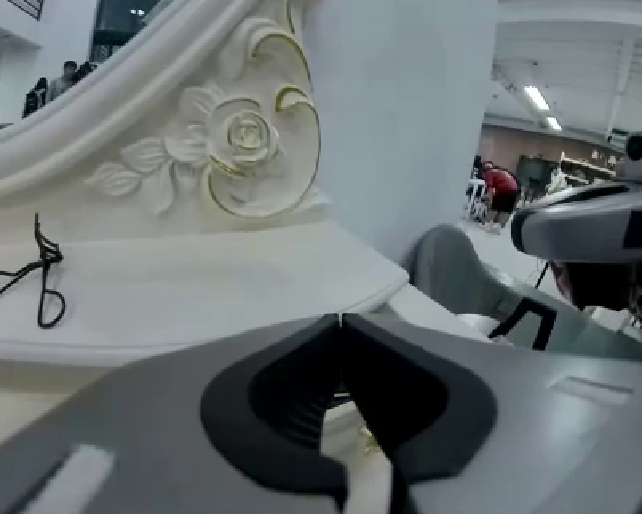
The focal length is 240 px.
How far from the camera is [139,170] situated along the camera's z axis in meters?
0.168

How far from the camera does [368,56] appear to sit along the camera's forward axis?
242mm

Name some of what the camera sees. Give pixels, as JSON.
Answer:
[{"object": "ornate oval mirror", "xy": [254, 139]}]

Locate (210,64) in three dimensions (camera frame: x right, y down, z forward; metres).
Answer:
(-0.095, -0.150, 0.147)

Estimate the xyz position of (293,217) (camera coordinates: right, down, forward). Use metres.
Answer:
(-0.032, -0.043, 0.268)

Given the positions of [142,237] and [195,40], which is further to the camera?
[142,237]

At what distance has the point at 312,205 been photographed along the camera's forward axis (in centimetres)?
27.2

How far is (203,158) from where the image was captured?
0.185 m

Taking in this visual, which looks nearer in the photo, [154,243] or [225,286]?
[225,286]

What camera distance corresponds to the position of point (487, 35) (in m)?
0.331

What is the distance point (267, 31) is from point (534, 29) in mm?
2994

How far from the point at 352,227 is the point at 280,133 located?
0.664 ft

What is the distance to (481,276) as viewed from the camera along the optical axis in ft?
1.919

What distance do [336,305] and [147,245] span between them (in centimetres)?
17.1

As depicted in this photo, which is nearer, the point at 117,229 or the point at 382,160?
the point at 117,229

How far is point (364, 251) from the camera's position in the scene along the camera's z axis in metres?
0.252

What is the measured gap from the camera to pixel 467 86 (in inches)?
14.65

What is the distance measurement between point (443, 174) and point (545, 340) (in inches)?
21.38
